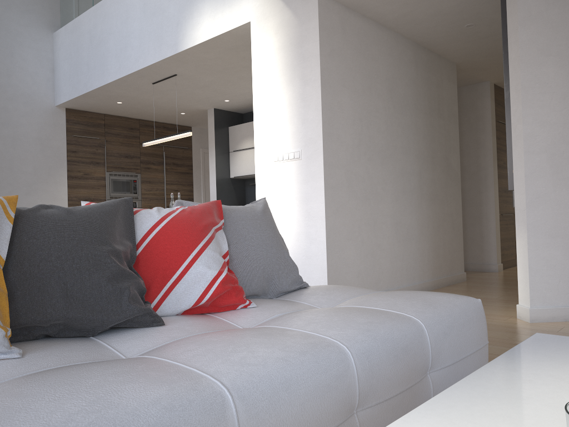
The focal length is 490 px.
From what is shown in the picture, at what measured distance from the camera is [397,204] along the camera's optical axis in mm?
4575

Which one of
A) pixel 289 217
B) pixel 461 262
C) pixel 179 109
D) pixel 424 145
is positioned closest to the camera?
pixel 289 217

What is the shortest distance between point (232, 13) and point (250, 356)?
13.0ft

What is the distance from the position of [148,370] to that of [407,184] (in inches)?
158

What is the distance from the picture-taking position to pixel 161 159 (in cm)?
832

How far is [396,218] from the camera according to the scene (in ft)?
14.9

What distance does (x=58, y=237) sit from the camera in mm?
1405

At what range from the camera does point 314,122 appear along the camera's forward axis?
3.83 metres

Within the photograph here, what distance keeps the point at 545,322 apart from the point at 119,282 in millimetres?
2994

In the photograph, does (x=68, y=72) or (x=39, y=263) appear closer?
(x=39, y=263)

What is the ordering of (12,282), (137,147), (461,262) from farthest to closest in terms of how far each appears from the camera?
(137,147), (461,262), (12,282)

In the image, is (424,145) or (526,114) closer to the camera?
(526,114)

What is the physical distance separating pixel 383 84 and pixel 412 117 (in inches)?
22.5

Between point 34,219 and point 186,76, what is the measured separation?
4.72 meters

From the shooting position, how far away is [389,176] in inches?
177

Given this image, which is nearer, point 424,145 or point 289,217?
point 289,217

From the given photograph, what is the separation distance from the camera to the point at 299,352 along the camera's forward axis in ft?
3.93

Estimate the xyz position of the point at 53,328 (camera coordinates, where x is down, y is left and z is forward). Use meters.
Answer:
(0.31, 0.62, 1.33)

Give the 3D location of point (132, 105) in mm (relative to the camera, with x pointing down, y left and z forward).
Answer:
(-1563, 2209, 7162)

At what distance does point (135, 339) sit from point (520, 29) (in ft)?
10.8

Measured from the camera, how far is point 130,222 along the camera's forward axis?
5.47 feet

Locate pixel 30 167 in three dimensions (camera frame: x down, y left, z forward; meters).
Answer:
(-0.64, 3.48, 6.77)

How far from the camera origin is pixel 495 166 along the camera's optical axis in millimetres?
6486
